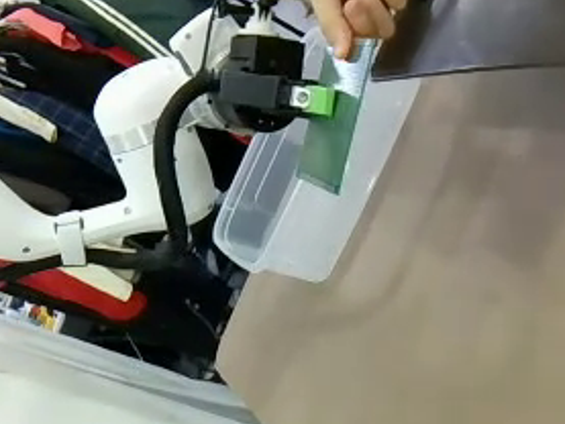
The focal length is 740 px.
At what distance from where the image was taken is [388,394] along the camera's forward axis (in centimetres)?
70.8

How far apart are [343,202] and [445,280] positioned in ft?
0.682

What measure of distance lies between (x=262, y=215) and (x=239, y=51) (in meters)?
0.352

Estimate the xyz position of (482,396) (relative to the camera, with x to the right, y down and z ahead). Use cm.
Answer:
(17.0, 15.3, 59.2)

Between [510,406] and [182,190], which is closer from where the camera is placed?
[510,406]

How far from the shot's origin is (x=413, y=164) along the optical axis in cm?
84.3

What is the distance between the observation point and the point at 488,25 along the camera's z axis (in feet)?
1.999

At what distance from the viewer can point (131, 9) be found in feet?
6.098

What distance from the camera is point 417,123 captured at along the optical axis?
87.6cm

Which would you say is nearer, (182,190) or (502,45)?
(502,45)

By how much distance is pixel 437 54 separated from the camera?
660 mm

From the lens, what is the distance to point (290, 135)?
0.985 metres

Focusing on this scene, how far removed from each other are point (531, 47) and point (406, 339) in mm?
321

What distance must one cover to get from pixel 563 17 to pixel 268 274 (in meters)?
0.644

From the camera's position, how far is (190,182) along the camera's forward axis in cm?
75.1

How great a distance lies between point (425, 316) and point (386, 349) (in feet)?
0.200

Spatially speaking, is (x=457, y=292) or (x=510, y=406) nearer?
(x=510, y=406)

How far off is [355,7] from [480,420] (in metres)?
0.351

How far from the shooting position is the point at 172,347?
2502 mm

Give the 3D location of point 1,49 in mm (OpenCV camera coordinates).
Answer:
(-753, -457, 1870)

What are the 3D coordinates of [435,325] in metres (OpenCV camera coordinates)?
(0.148, 0.107, 0.692)
